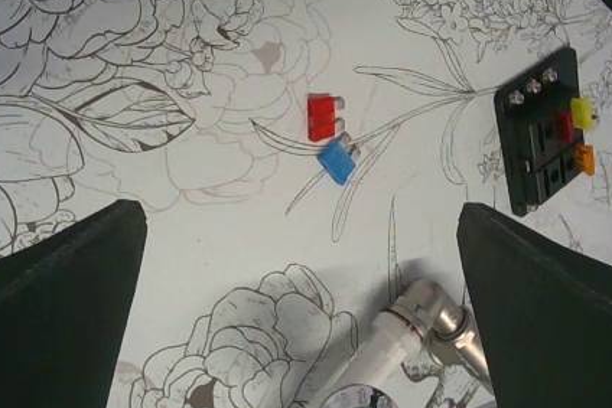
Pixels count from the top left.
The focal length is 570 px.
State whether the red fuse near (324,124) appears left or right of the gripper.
right
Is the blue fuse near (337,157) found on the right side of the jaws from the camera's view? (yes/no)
yes
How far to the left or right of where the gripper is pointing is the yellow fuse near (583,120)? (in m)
0.163 to the right
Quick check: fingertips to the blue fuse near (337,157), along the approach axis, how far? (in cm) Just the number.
8.0
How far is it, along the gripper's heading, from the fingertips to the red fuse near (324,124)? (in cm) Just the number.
8.7
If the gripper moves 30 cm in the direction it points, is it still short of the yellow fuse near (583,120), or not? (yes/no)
no
